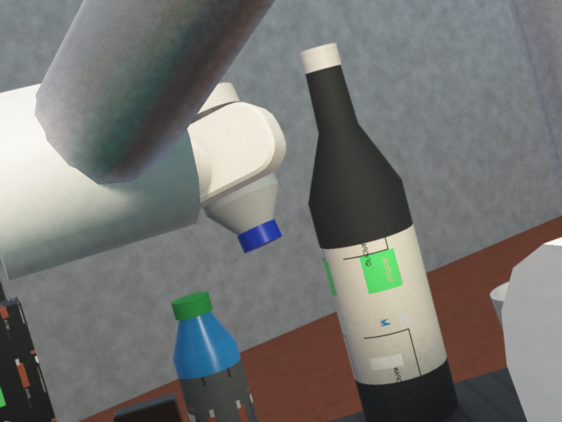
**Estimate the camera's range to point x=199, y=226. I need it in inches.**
136.7 inches

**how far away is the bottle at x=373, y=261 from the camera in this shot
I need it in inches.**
26.0 inches

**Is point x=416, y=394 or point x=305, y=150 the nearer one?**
point x=416, y=394

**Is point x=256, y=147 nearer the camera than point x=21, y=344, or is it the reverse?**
point x=256, y=147

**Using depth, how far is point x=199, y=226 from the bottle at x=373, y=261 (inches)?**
111.8 inches

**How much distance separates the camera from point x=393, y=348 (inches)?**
26.3 inches

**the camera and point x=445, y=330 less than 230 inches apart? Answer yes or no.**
yes

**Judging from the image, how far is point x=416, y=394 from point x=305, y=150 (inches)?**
122.2 inches

